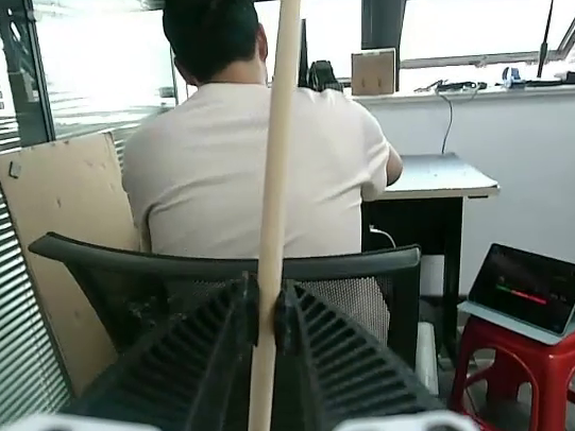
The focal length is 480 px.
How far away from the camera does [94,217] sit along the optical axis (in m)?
1.289

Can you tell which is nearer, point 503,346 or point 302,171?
point 302,171

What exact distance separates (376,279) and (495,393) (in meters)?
1.156

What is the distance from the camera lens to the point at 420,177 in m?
1.488

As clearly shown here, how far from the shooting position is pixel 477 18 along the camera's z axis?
1.860 meters

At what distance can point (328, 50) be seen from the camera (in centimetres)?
198.0

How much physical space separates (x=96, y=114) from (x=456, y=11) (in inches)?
54.85

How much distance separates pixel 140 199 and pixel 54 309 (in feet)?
1.477

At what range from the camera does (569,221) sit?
175.9 centimetres

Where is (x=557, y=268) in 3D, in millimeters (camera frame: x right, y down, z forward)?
(643, 125, 1149)

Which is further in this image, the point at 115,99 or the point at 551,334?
the point at 115,99

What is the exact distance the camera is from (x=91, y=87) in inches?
57.20

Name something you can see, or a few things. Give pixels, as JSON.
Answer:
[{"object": "single chopstick", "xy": [278, 137]}]

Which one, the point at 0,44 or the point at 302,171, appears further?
the point at 0,44

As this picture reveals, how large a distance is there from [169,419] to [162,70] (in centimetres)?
203.7

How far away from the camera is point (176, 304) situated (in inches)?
22.96

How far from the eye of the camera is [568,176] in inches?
67.71

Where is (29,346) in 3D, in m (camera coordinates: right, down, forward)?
(-0.577, 0.293, 1.077)
